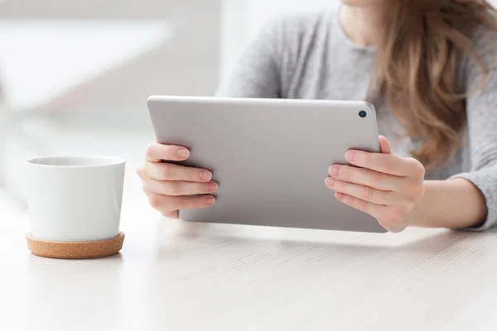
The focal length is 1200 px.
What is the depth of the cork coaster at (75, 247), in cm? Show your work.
Edge pixels: (27, 247), (122, 245)
Actual size ≈ 9.2 cm
Size in pixels = √((122 - 27)² + (247 - 245)²) = 95 px
Depth = focal length × actual size / size in pixels = 1200 × 9.2 / 95 = 116.2 cm
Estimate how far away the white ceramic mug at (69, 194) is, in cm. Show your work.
Edge pixels: (26, 197), (122, 197)
Actual size ≈ 9.3 cm
Size in pixels = 122 - 26 = 96 px
Depth = focal length × actual size / size in pixels = 1200 × 9.3 / 96 = 116.2 cm
